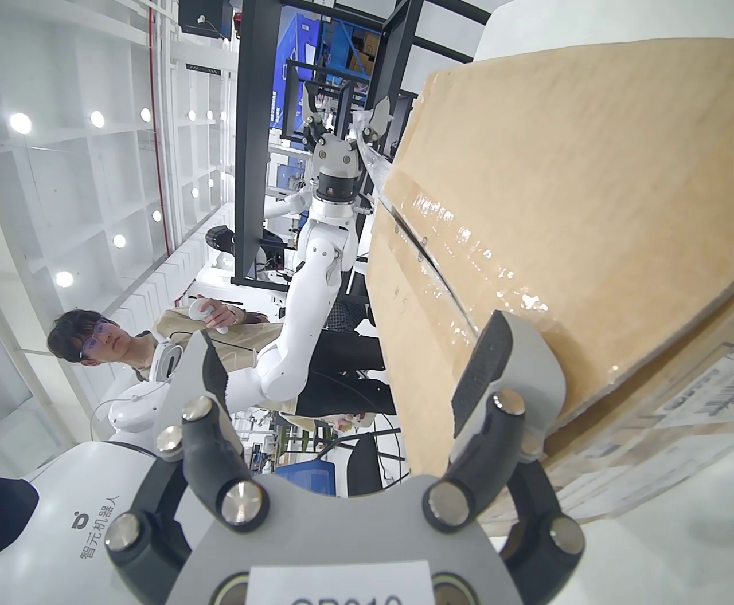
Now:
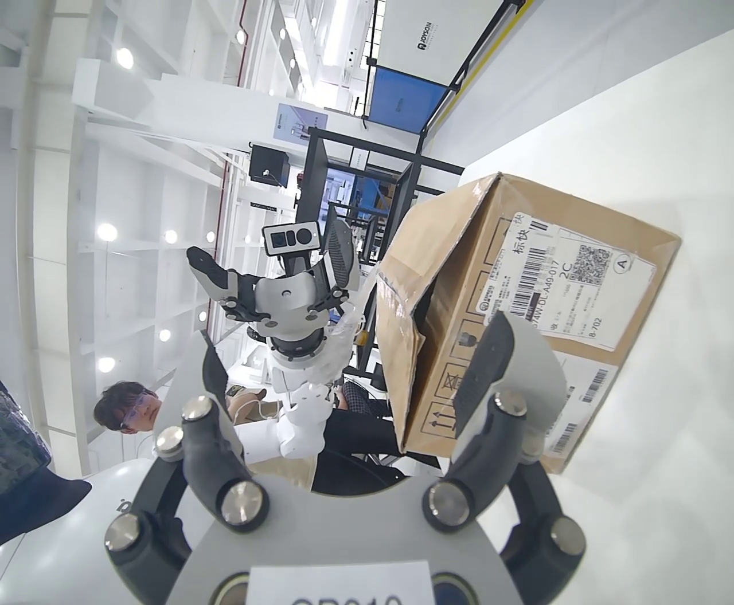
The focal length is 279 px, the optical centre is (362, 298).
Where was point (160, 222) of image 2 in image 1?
[81, 101]
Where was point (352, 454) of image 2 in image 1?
[336, 372]
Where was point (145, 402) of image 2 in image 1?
[106, 330]
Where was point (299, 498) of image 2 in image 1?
on the gripper
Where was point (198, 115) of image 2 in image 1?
out of view
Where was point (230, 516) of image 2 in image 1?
on the gripper
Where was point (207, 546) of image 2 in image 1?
on the gripper
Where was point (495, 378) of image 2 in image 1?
on the gripper
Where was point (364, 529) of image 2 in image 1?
on the gripper
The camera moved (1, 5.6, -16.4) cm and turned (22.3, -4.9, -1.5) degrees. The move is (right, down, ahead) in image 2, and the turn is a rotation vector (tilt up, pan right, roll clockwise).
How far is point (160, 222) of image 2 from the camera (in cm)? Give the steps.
Match in image 1: (81, 101)
Lens distortion: too large to triangulate
Depth by eye ~ 425.5 cm
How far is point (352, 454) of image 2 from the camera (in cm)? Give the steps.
Match in image 1: (336, 372)
Lens distortion: small
Corrected for the turn = (336, 372) rotated by (-22.3, 4.9, 1.5) degrees = (353, 508)
Parallax in y = 508 - 454 = 54 px
Pixels from centre = 508 - 298 = 210 px
Depth = (focal length * move down - pixels from centre * move ahead) / parallax = (279 * 5.6 - 210 * (-16.4)) / 54 = (1562.4 - (-3444)) / 54 = 5006.4 / 54 = 92.7 cm
